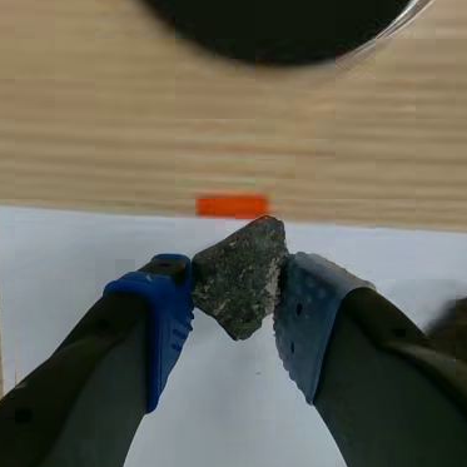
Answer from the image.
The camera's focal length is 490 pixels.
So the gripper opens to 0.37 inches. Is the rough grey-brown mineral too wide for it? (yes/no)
yes
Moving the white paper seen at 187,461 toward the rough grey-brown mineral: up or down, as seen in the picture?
up
